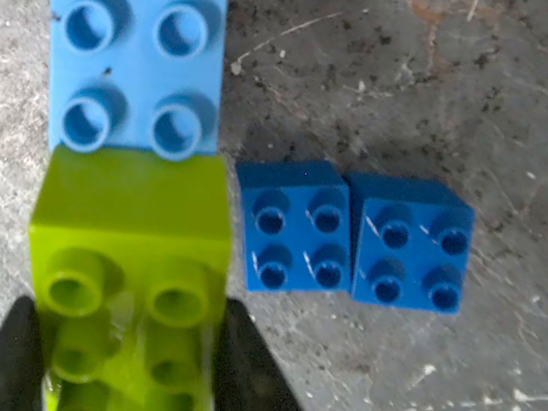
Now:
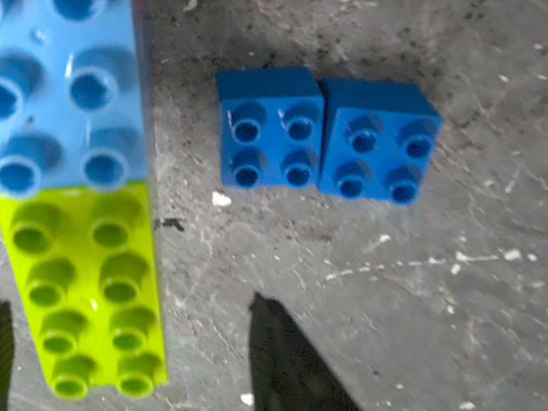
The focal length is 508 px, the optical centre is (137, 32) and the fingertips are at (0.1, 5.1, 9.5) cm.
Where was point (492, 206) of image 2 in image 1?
[544, 328]
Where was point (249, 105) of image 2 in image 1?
[272, 193]
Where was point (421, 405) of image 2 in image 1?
out of view
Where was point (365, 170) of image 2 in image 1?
[399, 269]
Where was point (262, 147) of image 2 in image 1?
[288, 241]
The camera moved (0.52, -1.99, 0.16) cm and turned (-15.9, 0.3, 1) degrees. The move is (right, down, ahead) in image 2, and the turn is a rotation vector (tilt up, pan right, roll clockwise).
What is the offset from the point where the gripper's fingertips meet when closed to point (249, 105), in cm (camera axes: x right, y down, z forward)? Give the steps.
In image 1: (272, 193)
Lens distortion: small, but non-square pixels can throw off triangulation
Estimated depth ≈ 15.8 cm
Right of the camera ≈ 3.5 cm
Down from the camera ≈ 2.1 cm
Offset = (right, down, depth) - fingertips = (3.5, 2.1, 15.8) - (0.1, 5.1, 9.5) = (3.4, -3.0, 6.3) cm
Between the fingers? no
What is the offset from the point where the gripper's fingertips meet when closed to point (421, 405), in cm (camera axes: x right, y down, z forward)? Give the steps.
In image 1: out of view, so can't triangulate
Estimated depth ≈ 23.2 cm
Right of the camera ≈ 13.1 cm
Down from the camera ≈ 15.9 cm
Offset = (right, down, depth) - fingertips = (13.1, 15.9, 23.2) - (0.1, 5.1, 9.5) = (13.0, 10.8, 13.7) cm
Between the fingers? no
